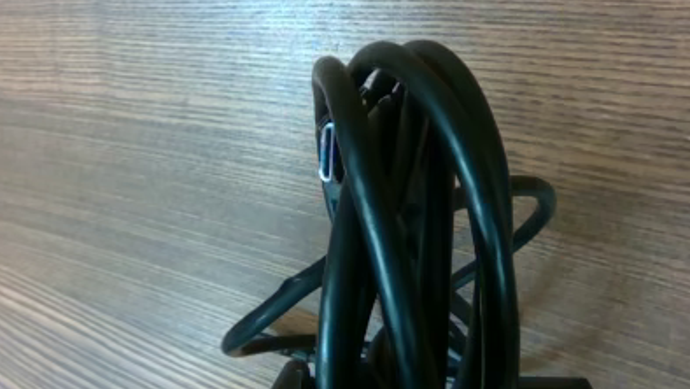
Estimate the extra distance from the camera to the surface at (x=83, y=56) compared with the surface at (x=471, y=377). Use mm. 206 millimeters.
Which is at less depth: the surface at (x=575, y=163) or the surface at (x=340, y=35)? The surface at (x=575, y=163).
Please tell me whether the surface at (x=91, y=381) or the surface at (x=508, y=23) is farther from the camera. The surface at (x=91, y=381).
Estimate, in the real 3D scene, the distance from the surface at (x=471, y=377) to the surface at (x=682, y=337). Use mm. 124 millimeters.
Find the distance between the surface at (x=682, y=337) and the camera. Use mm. 189 millimeters.
